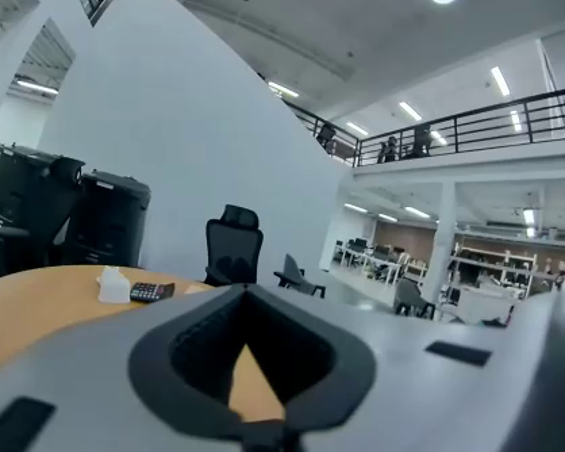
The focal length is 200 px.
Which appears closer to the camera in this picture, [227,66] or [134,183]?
[134,183]

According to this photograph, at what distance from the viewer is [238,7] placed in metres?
3.124

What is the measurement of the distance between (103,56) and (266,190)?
98.82 inches

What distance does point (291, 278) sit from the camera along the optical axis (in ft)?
4.922

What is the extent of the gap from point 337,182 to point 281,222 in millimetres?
1067

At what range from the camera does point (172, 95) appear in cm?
167.8

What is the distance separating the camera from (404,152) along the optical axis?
13.431 feet

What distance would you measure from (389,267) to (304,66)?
7.254m

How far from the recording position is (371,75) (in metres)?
4.395

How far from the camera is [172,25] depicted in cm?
145.2

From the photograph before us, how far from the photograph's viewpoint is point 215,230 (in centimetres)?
146.5

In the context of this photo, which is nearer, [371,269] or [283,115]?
[283,115]

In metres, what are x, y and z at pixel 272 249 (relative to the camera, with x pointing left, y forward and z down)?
(0.123, 2.584, 0.299)

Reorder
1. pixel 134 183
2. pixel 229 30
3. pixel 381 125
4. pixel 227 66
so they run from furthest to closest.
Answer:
1. pixel 381 125
2. pixel 229 30
3. pixel 227 66
4. pixel 134 183

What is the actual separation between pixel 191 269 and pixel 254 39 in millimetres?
5974

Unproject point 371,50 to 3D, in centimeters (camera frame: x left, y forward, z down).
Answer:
(-251.5, 398.7, -435.8)

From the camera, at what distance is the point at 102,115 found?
1369mm

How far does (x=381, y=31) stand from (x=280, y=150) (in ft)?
14.358

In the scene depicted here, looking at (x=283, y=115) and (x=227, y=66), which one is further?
(x=283, y=115)

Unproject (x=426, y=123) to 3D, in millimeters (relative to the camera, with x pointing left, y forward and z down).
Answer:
(-3204, 3692, -2029)

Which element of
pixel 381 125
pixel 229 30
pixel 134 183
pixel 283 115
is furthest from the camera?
pixel 381 125

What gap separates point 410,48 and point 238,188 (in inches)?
195.17

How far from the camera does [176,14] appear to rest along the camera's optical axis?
142.9 centimetres
